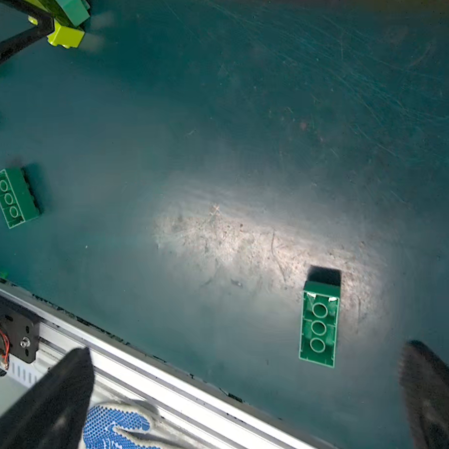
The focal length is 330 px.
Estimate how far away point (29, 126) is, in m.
0.398
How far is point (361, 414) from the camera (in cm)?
31.5
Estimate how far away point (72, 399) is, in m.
0.085
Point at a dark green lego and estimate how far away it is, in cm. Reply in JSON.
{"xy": [322, 294], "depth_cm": 28.2}
